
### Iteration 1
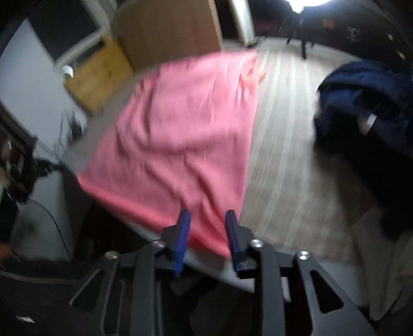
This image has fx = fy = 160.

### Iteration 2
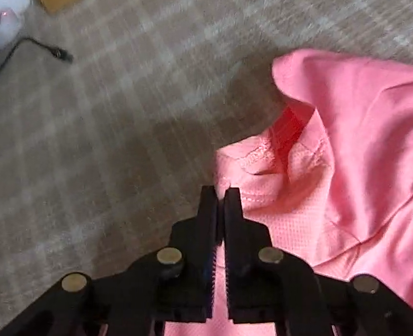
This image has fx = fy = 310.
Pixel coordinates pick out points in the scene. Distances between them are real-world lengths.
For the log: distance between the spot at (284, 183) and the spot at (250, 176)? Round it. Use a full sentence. The spot at (284, 183) and the spot at (250, 176) are 0.02 m apart.
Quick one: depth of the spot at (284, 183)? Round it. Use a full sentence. The estimated depth of the spot at (284, 183) from the camera is 0.19 m.
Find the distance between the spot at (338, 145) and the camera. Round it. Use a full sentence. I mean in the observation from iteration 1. The distance from the camera to the spot at (338, 145) is 0.18 m.
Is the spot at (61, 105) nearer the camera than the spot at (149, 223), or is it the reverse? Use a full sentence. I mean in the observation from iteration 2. Of the spot at (61, 105) and the spot at (149, 223), the shallower in depth is the spot at (149, 223).
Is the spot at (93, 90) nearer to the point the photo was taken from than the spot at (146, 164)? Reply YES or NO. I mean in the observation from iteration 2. NO
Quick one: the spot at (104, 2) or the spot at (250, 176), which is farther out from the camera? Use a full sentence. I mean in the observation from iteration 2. Of the spot at (250, 176) and the spot at (104, 2), the more remote from the camera is the spot at (104, 2).
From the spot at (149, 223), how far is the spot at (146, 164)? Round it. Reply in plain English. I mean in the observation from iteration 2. Straight-line distance, the spot at (149, 223) to the spot at (146, 164): 0.05 m.
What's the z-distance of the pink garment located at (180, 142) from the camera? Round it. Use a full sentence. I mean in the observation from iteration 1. The image puts the pink garment located at (180, 142) at a depth of 0.28 m.
